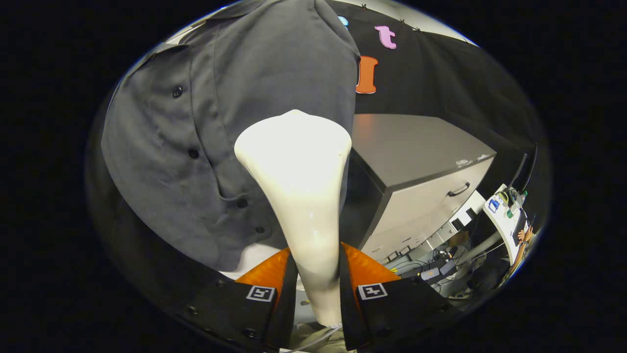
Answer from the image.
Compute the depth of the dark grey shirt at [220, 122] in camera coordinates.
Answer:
Roughly 6.1 inches.
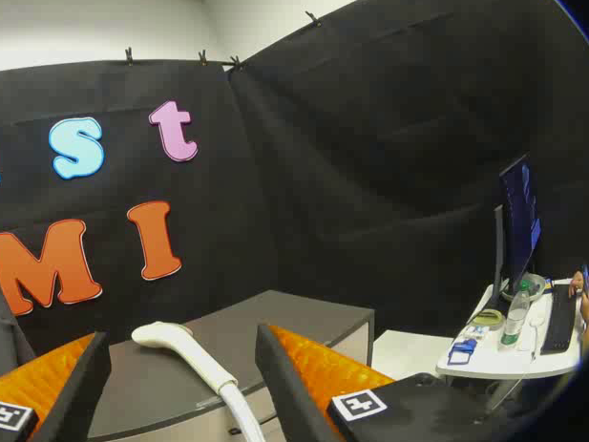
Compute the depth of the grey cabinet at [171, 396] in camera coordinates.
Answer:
Roughly 14.2 inches.
